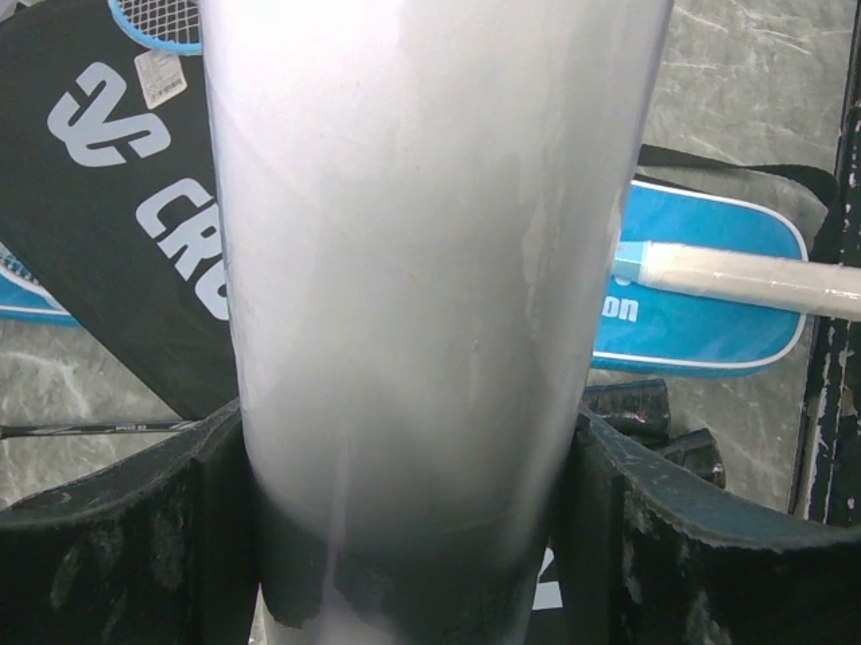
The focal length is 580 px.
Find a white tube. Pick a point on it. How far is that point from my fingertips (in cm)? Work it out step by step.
Where the fingertips would meet: pixel (415, 395), depth: about 14.9 cm
White tube: pixel (426, 121), depth: about 6.2 cm
Forward = object depth - fingertip depth = 6.2 - 14.9 = -8.7 cm
Right of the fingertips: about 0.5 cm
Down from the fingertips: about -4.0 cm
Total distance = sqrt(forward^2 + right^2 + down^2) = sqrt((-8.7)^2 + 0.5^2 + (-4.0)^2) = 9.6 cm
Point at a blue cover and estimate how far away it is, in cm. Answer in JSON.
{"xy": [668, 333], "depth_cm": 31.5}
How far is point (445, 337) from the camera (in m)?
0.075
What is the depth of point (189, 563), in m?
0.086
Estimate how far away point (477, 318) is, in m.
0.074
